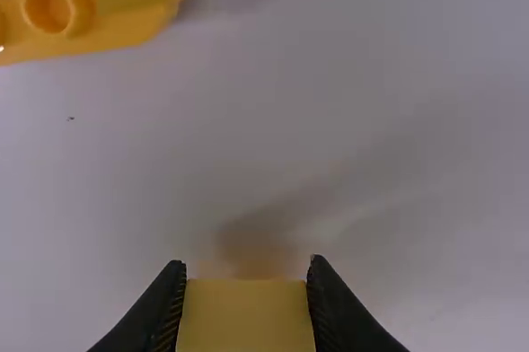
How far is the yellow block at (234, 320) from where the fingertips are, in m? 0.014 metres
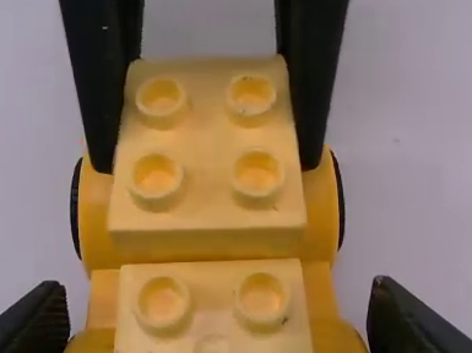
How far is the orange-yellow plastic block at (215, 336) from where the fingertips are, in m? 0.020 metres
